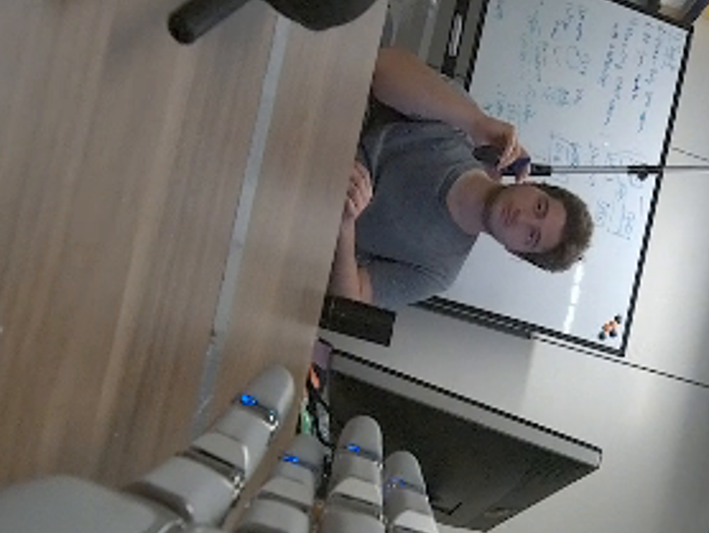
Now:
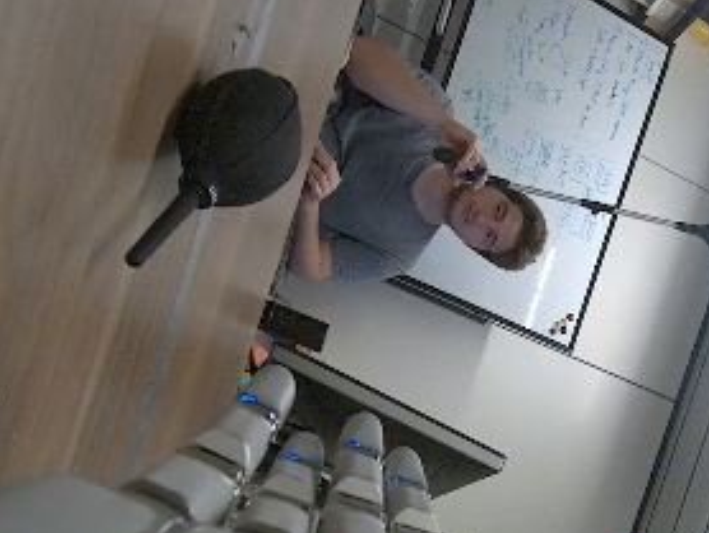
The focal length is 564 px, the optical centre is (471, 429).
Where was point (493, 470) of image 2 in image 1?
[589, 467]
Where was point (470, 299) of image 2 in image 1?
[511, 314]
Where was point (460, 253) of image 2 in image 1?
[500, 263]
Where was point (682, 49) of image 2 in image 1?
[700, 33]
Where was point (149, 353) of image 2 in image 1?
[208, 285]
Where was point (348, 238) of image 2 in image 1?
[385, 260]
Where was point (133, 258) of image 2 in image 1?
[183, 33]
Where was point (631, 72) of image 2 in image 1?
[651, 62]
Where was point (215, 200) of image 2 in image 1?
out of view
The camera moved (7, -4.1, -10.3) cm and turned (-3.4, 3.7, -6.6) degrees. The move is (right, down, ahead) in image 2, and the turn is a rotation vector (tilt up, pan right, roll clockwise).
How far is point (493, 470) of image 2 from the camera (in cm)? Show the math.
Match in image 1: (589, 467)
Lens distortion: small
Without the rotation = (589, 467) rotated by (3.4, -3.7, 6.6) degrees = (548, 444)
Shift in x = 548 - 493 = 55 px
Pixels from centre = 548 - 471 = 77 px
Depth = (focal length * move right - pixels from centre * move ahead) / shift = (564 * 7 - 77 * (-10.3)) / 55 = (3948 - (-793.1)) / 55 = 4741.1 / 55 = 86.2 cm
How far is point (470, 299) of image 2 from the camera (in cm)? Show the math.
Match in image 1: (511, 314)
Lens distortion: small, but non-square pixels can throw off triangulation
Estimated depth ≈ 213.5 cm
